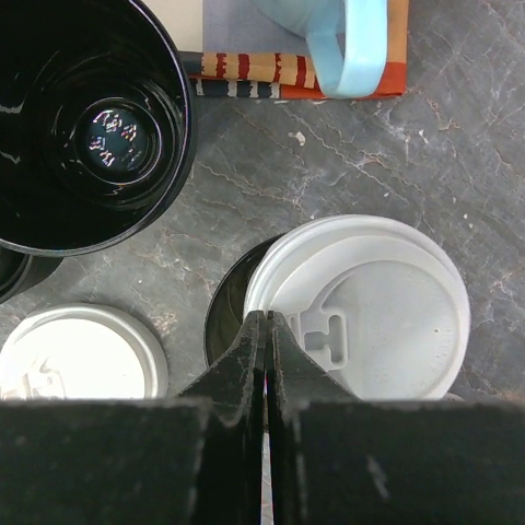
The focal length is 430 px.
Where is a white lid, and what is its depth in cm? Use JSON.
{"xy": [73, 350], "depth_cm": 23.2}
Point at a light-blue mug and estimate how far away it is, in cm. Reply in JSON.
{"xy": [351, 76], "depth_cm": 15.4}
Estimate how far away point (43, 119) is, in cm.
19.0
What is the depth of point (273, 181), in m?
0.254
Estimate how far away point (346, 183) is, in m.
0.260
